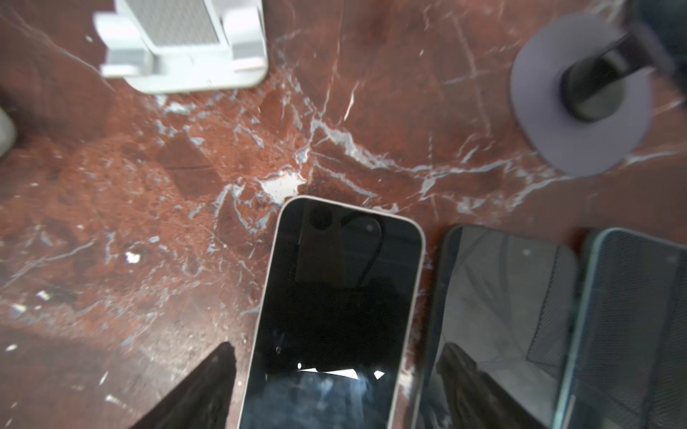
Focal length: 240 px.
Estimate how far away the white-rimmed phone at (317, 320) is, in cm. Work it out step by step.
Actual size ≈ 7.2 cm
Edge pixels: (260, 309), (406, 339)
Size in the image = sqrt((406 - 260)^2 + (339 - 309)^2) = 149 px
Distance = focal length * actual size / size in the image = 240 * 7.2 / 149 = 11.6 cm
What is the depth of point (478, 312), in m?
0.12
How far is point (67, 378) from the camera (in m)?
0.11
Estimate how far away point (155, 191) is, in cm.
11.8
